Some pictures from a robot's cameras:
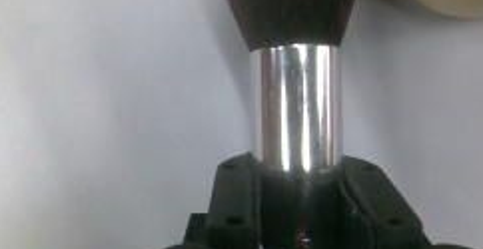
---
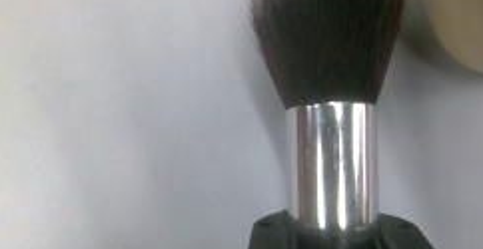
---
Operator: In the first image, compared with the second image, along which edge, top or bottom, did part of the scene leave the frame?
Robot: Top.
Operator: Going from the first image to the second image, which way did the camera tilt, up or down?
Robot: Up.
